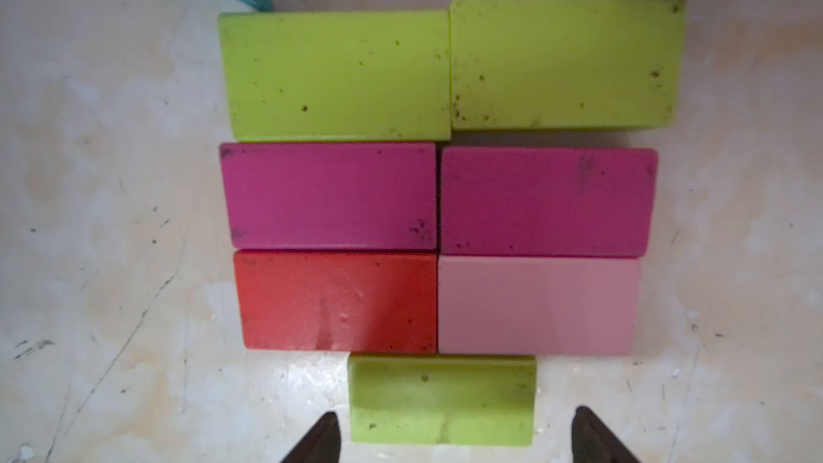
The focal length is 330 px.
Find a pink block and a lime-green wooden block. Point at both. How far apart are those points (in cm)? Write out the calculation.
Pink block: at (308, 194), depth: about 9.3 cm
Lime-green wooden block: at (328, 76), depth: about 8.7 cm
Difference across the image: about 2.9 cm
Depth difference = 9.3 - 8.7 = 0.6 cm
Distance = sqrt(difference across the image^2 + depth difference^2) = sqrt(2.9^2 + 0.6^2) = 3.0 cm
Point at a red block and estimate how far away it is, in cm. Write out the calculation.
Position in the image: (354, 302)
Edges: (239, 300), (436, 303)
Apparent size = sqrt((436 - 239)^2 + (303 - 300)^2) = 197 px
Actual size: about 6.0 cm
Distance from the camera = focal length * actual size / apparent size = 330 * 6.0 / 197 = 10.1 cm
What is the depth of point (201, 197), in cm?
10.8
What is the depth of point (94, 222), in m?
0.11
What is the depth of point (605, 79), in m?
0.09
